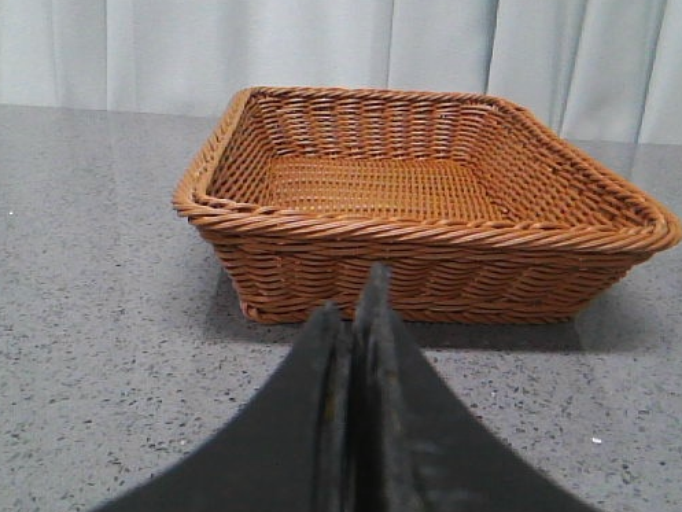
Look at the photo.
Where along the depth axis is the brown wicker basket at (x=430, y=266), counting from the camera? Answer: 307 millimeters
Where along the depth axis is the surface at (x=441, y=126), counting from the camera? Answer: 596 millimeters
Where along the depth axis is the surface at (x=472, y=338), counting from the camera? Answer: 338 millimeters
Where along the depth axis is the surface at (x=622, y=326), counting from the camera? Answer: 361 millimeters
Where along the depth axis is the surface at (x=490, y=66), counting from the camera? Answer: 748 millimeters
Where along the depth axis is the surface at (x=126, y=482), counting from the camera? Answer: 239 millimeters
